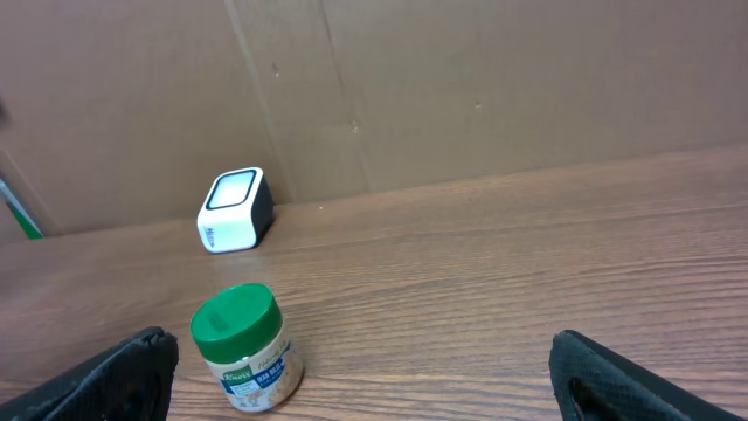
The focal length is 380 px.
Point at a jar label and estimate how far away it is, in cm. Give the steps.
Position in the image: (260, 374)
Edge pixels: (230, 400), (299, 358)
Span in pixels = √((299 - 230)² + (400 - 358)²) = 81 px
True span ≈ 6.0 cm
Depth = focal length · true span / span in pixels = 380 · 6.0 / 81 = 28.1 cm
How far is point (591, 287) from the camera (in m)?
0.342
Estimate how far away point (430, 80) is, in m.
0.558
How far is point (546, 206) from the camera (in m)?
0.484
